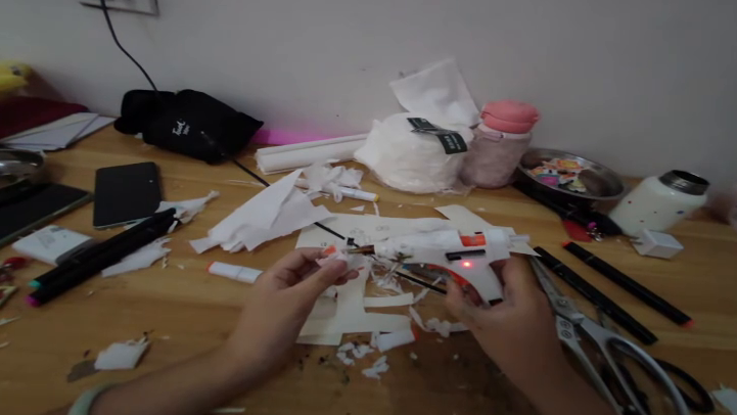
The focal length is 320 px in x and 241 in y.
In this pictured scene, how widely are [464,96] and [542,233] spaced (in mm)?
316

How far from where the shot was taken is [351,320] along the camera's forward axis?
0.335 metres

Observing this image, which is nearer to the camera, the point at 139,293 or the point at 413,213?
the point at 139,293

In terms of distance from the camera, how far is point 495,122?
1.516 ft

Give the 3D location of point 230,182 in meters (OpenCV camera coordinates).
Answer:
(-0.215, -0.054, 0.506)

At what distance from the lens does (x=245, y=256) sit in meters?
0.384

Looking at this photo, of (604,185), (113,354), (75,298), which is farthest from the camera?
(604,185)

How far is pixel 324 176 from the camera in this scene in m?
0.496

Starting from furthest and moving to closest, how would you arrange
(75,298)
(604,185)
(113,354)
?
(604,185) → (75,298) → (113,354)

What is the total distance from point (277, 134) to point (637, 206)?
598 millimetres

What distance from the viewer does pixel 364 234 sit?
42.9 centimetres

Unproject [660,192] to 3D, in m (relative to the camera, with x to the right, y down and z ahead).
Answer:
(0.400, -0.027, 0.439)

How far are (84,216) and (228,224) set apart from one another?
0.173 metres

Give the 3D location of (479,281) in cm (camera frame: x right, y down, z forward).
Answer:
(8.4, 7.2, 26.0)

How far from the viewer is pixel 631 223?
1.566ft

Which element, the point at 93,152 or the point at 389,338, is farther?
the point at 93,152

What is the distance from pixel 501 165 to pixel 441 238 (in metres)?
0.321

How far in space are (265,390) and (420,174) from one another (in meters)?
0.337

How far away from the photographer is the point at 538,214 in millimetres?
519

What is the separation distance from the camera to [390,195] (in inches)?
19.92

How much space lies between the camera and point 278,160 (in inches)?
19.85

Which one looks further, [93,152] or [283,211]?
[93,152]

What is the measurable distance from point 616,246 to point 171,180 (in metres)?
0.650
